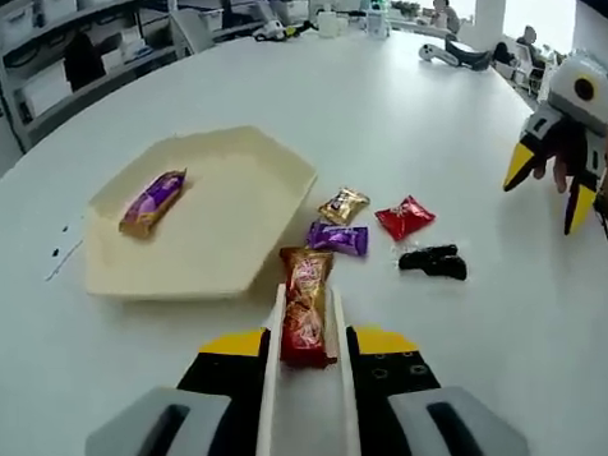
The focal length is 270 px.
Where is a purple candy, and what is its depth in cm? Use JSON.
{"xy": [348, 240], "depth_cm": 18.8}
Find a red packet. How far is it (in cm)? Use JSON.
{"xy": [410, 216], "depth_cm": 20.4}
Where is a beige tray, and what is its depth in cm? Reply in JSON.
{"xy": [206, 250], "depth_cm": 18.9}
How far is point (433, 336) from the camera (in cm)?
14.0
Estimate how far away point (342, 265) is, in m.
0.183
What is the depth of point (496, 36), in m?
3.435
